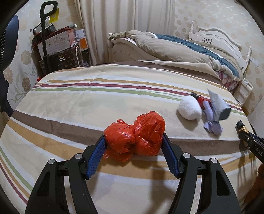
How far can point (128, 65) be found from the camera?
0.971ft

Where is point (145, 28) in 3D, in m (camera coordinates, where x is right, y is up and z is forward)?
(0.257, 1.641, 1.496)

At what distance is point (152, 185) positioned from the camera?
0.309 feet

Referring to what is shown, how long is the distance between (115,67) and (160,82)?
0.477ft

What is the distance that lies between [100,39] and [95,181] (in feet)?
6.171

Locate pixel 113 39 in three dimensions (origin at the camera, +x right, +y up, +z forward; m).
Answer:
(-0.242, 0.914, 1.048)

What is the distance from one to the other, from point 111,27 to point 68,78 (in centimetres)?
165.6

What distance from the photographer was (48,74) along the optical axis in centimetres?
29.1

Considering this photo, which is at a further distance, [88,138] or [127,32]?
[127,32]

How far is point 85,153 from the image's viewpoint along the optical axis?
7.6cm

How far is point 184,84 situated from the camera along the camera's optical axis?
24.4 centimetres

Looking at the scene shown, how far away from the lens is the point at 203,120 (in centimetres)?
16.3

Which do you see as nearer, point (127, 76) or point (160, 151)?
point (160, 151)

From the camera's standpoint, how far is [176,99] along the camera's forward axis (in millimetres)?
200

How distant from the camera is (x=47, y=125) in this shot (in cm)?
14.1

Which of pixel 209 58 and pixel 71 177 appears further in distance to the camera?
pixel 209 58

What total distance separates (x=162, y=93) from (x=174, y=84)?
60 mm
